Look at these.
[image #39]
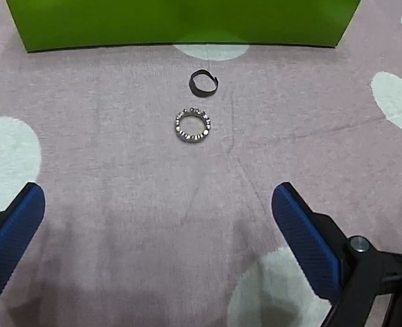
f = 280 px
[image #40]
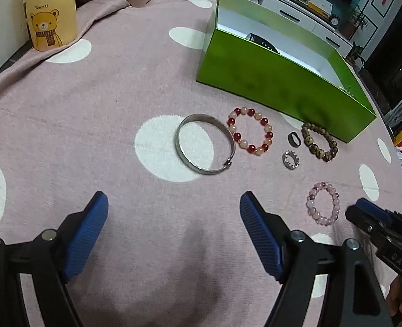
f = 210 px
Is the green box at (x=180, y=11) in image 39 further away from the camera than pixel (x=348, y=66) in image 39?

no

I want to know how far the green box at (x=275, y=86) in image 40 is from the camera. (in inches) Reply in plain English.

Around 8.8 in.

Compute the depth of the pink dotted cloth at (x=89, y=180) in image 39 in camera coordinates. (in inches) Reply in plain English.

Roughly 5.8 in.

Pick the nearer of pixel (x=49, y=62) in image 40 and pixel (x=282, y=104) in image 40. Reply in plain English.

That's pixel (x=49, y=62) in image 40.

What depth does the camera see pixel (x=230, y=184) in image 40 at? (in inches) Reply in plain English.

It's about 7.3 in away.

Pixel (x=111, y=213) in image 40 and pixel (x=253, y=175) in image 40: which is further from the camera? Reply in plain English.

I think pixel (x=253, y=175) in image 40.

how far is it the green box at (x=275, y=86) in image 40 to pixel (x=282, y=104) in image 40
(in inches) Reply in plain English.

Around 1.2 in.

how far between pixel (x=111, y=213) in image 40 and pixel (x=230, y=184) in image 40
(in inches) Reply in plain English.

Around 4.1 in, point to point.

